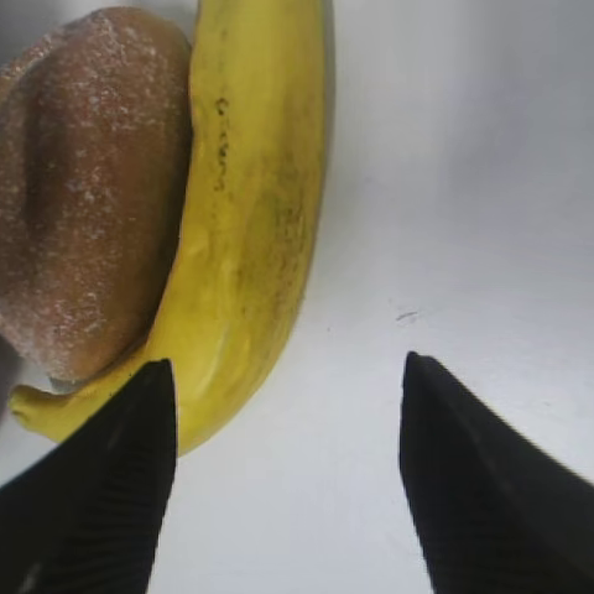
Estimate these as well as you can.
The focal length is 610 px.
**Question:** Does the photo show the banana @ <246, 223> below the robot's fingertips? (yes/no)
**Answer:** no

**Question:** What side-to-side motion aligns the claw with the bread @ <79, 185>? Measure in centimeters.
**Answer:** left: 5.1 centimeters

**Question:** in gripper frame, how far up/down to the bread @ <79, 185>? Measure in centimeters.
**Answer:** up: 3.1 centimeters

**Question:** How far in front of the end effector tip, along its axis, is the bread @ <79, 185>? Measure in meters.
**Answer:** 0.049 meters

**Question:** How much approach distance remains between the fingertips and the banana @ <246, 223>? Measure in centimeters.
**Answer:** 5.2 centimeters

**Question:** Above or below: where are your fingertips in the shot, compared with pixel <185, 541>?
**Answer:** above

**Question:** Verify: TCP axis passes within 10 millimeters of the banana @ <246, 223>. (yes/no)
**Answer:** no

